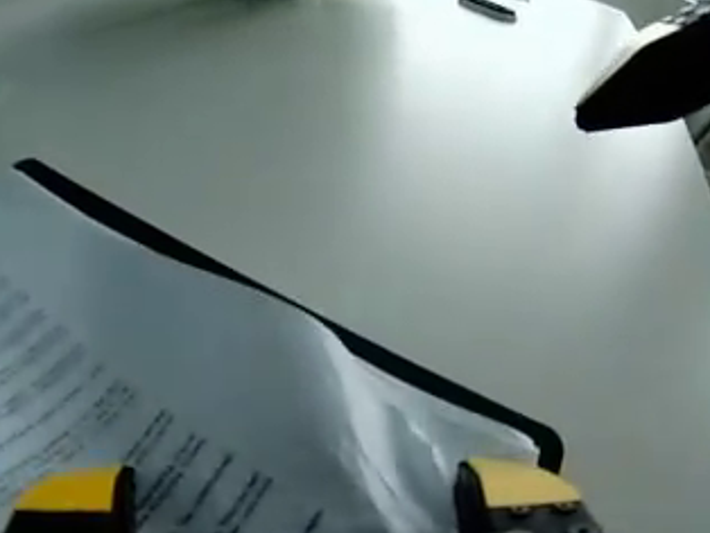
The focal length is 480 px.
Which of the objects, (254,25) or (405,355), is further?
(254,25)

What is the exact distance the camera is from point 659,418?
155 mm

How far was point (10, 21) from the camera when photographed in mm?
562

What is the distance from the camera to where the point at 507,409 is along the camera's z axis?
15.5 cm

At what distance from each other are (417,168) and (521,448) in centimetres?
17.3

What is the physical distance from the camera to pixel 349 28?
1.617 ft

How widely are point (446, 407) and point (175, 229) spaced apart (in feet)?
0.46

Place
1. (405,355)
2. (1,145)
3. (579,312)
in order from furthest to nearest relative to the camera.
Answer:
1. (1,145)
2. (579,312)
3. (405,355)

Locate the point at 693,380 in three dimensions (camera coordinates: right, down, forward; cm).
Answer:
(15.2, 5.1, 16.9)

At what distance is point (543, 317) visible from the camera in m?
0.19

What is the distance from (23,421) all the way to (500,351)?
0.17m

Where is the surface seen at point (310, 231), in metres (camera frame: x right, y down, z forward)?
(-0.020, -0.016, 0.216)

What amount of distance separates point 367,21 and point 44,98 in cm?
38.2

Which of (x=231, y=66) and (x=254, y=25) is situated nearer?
(x=231, y=66)

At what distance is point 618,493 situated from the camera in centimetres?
13.2

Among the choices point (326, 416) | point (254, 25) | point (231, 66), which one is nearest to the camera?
point (326, 416)

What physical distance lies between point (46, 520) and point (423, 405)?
11.0 cm

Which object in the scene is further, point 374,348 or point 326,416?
point 374,348

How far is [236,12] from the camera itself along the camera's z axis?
528 mm

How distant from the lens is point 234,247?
20.2 cm

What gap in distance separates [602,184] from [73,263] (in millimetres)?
307

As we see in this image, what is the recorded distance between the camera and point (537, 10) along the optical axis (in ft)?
2.62

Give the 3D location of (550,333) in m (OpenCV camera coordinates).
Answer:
(0.081, 0.027, 0.184)
